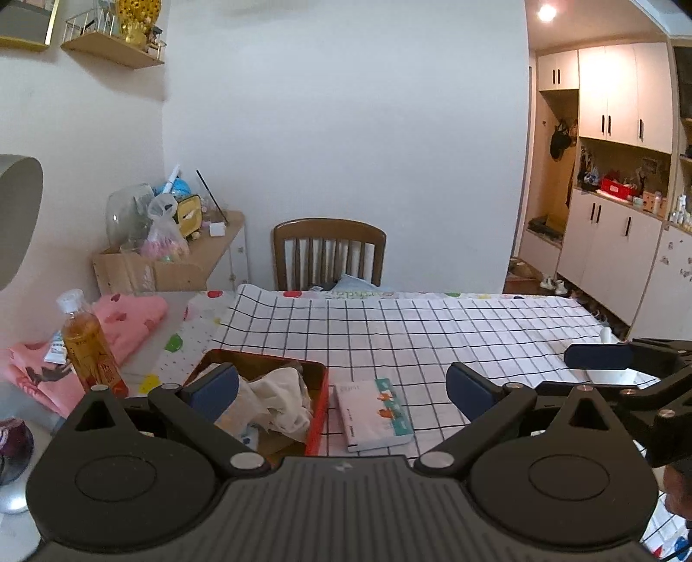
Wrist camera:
Between the point at (449,353) and the point at (284,88), the one lying at greater depth is the point at (284,88).
Along the camera's viewing axis, the point at (579,218) is 2107 mm out.
Looking through the camera, the point at (358,120) is about 1165 mm away.
The point at (375,235) appears at a camera distance of 1206 mm.
Along the camera's viewing axis, the point at (340,528) is 41 mm out.
The camera sees the point at (312,62) at a depth of 1041 mm.
The vector from the point at (579,218) to the point at (284,88) has a length of 2412 mm.
